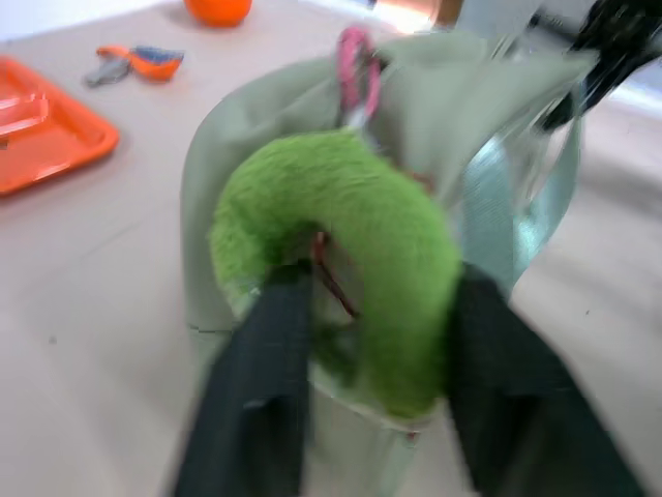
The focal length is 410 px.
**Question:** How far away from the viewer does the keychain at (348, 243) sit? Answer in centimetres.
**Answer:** Estimated at 8.3 centimetres.

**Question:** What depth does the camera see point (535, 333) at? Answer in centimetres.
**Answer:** Depth: 6.9 centimetres.

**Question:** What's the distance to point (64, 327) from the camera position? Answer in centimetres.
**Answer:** Maybe 23.9 centimetres.

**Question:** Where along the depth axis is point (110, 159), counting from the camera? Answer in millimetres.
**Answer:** It's about 352 millimetres away.

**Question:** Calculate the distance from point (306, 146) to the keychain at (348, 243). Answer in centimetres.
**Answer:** I get 2.5 centimetres.

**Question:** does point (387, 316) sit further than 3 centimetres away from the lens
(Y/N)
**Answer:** Y

